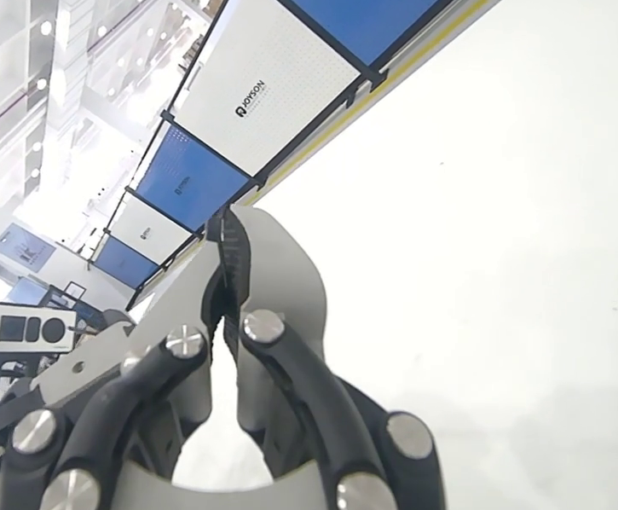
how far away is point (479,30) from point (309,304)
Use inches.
Around 17.8 in, point to point.

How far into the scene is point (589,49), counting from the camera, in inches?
Close to 11.3 in.

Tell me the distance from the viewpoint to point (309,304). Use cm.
About 10.4 cm from the camera.

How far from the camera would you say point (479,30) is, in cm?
The camera is 42.8 cm from point (479,30).

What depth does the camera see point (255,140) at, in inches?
Roughly 105.6 in.

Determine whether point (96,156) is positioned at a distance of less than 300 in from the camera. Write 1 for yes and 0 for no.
1

